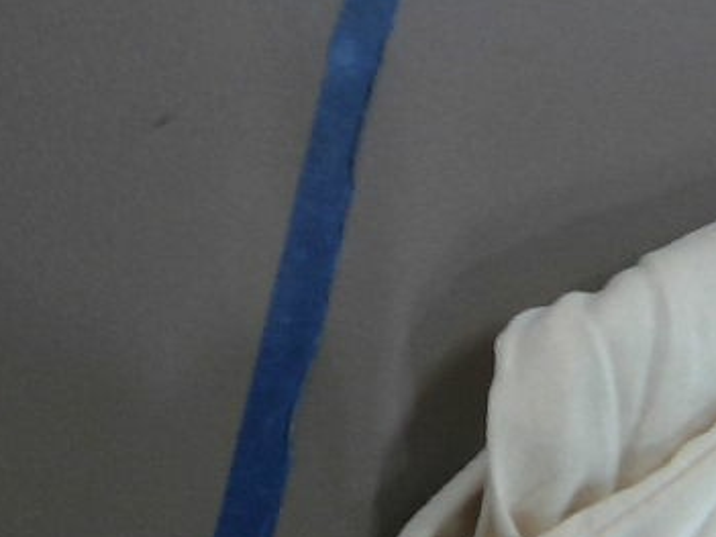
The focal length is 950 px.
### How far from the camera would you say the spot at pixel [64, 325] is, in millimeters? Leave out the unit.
144

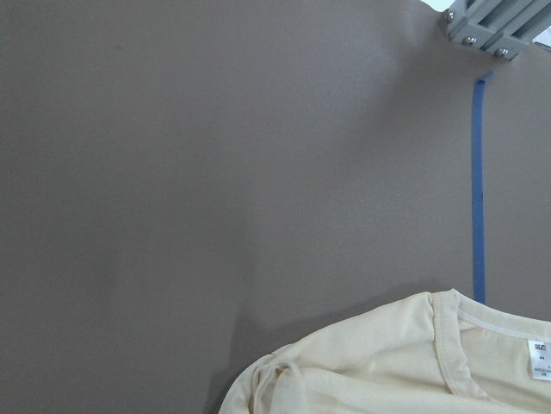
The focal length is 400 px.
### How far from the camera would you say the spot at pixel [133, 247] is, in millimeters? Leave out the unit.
233

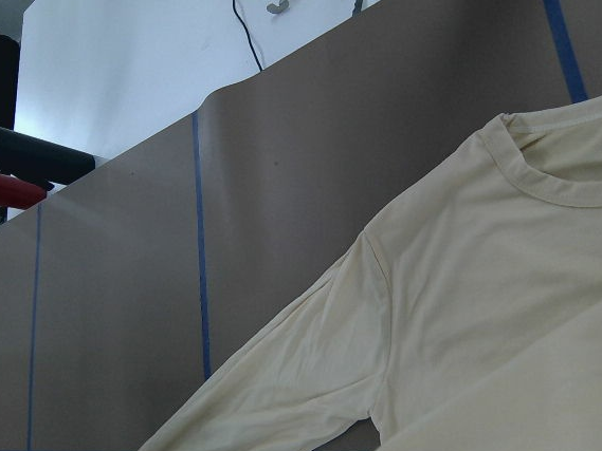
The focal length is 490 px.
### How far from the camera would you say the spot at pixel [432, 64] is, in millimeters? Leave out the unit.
418

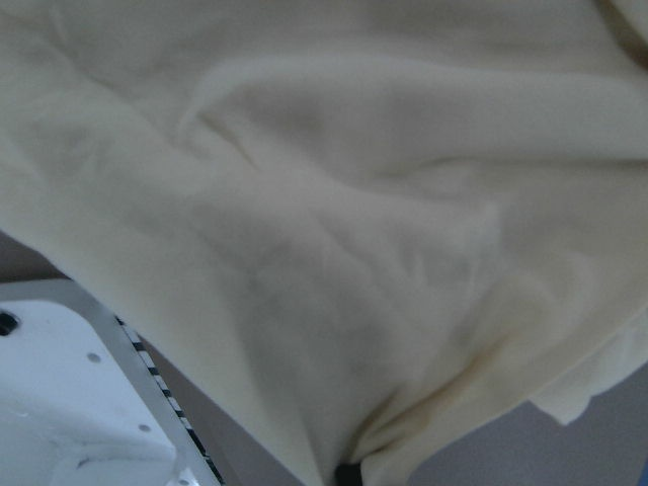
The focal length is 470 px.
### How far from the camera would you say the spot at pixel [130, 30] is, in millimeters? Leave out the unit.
149

